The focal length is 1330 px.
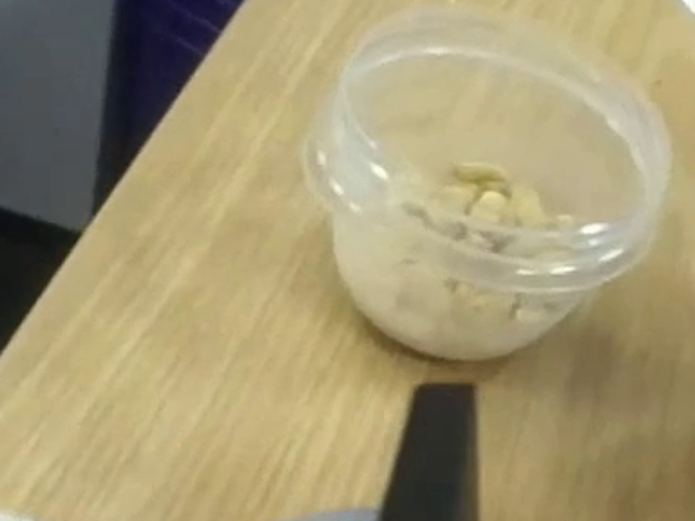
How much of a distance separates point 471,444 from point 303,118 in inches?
11.01

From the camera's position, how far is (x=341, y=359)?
1.127ft

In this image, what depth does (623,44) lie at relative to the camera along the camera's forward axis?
0.484 meters

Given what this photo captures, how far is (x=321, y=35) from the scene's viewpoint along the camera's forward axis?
44.3cm

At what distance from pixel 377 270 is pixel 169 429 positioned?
6.1 centimetres

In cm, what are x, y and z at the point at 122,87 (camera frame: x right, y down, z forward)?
(-18.9, -15.0, 121.1)

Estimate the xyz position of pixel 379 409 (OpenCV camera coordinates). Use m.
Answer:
(0.008, 0.037, 0.334)

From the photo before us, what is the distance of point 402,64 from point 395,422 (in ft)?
0.305

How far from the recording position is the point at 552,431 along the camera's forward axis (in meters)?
0.345

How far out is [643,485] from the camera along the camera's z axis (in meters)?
0.338

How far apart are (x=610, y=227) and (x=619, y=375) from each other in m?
0.072

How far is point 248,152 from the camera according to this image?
39.3 centimetres

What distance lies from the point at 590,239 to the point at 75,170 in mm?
1037

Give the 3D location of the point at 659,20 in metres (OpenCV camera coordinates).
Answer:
(0.120, -0.093, 0.501)

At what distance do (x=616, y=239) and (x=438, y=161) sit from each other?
77mm

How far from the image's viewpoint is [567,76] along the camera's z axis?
360 mm

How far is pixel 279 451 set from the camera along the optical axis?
32.0cm

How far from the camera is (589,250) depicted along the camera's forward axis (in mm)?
305
